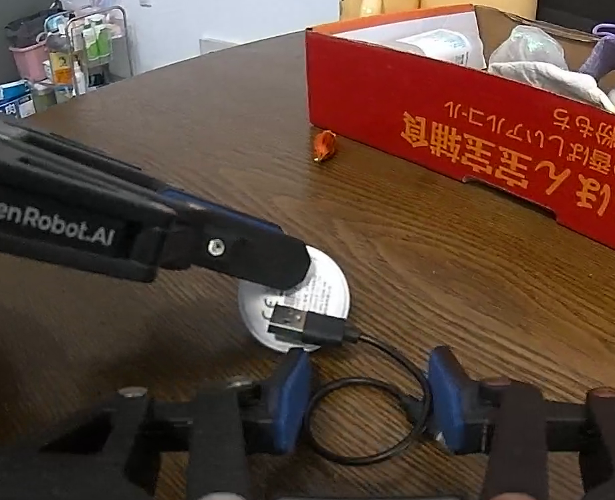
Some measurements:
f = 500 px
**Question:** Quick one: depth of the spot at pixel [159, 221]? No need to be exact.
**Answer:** ~5 in

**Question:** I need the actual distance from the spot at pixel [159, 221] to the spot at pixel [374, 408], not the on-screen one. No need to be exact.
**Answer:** ~4 in

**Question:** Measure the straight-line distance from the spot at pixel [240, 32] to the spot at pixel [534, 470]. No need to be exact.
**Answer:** ~52 in

